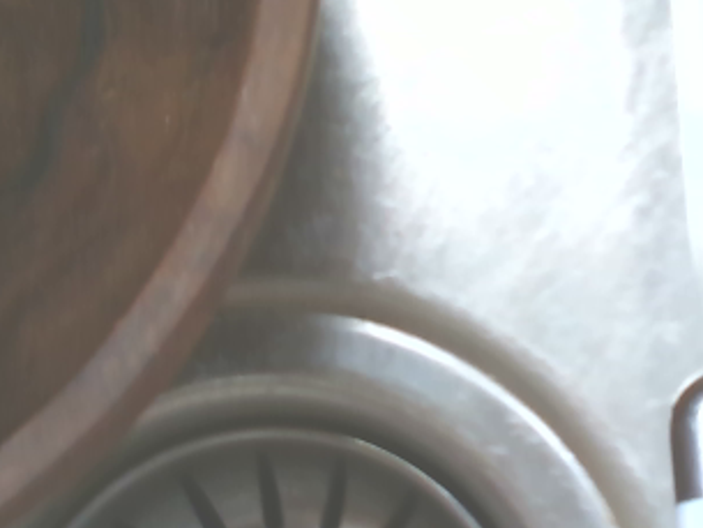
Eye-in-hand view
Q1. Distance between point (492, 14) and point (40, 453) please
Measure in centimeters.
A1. 11 cm.

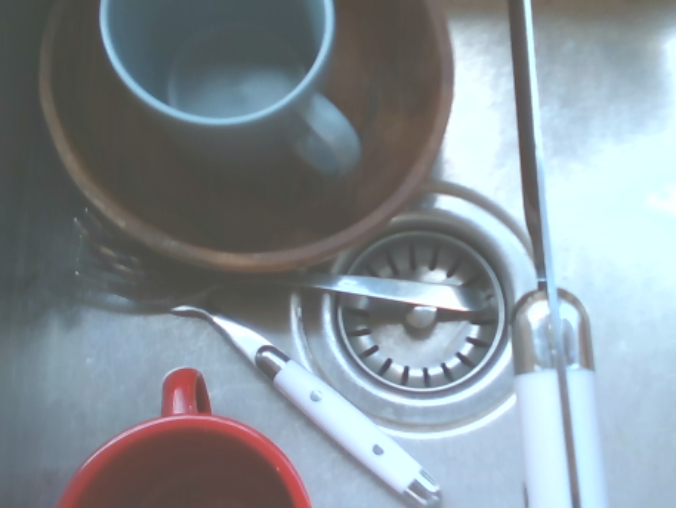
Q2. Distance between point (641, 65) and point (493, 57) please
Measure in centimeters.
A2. 7 cm.

